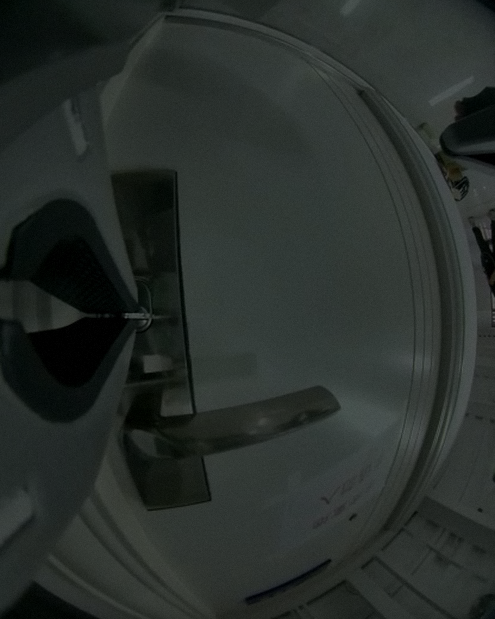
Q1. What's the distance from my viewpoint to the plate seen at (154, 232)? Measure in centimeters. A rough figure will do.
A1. 13

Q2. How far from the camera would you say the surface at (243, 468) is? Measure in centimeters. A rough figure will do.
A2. 15

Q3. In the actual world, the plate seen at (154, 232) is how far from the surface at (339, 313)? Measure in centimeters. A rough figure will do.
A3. 21

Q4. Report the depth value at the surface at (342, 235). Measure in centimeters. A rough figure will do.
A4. 22

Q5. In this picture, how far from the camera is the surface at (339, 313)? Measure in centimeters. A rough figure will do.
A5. 21

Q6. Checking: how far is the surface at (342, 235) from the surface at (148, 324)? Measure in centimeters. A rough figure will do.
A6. 25

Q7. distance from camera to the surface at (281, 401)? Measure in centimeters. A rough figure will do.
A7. 10

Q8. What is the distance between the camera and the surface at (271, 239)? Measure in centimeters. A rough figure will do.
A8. 17

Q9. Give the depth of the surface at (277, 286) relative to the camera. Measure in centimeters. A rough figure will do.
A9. 17

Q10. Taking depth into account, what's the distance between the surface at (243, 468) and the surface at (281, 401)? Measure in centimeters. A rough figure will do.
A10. 12

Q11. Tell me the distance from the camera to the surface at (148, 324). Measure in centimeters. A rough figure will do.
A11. 13

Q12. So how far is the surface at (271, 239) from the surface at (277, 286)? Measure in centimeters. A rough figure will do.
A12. 5

